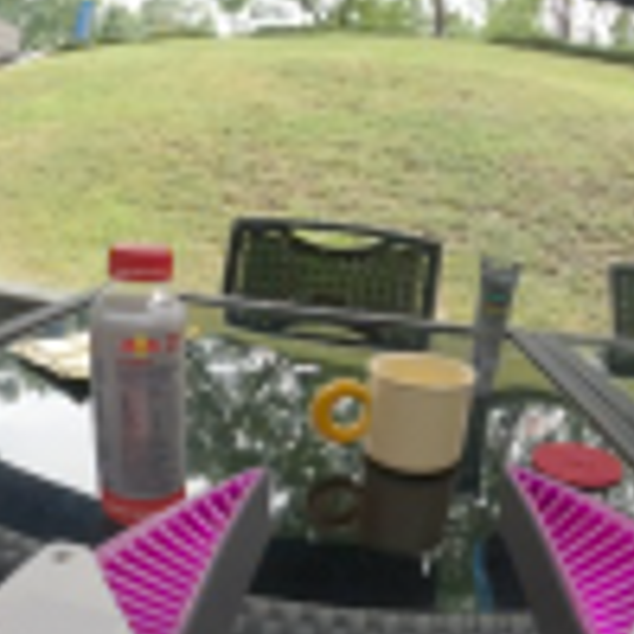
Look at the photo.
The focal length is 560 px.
[request] How far off is the red-capped bottle seen at (144, 387) from whoever took this picture?
[reply] 31.8 cm
[request] How far off is the pale cup seen at (419, 413) from whoever took this picture?
[reply] 43.1 cm
[request] How far off is point (630, 317) from whoever took this picture?
[reply] 108.2 cm
[request] How far off is point (566, 438) from whoever took this picture?
[reply] 53.2 cm
[request] How far off is point (374, 419) from whoever took this picture?
[reply] 45.4 cm
[request] How far off is point (413, 291) from whoever took this picture?
[reply] 120.6 cm
[request] Estimate the distance from the camera to point (86, 419).
[reply] 48.3 cm
[request] Camera-to-point (547, 457) range?
[reply] 47.4 cm
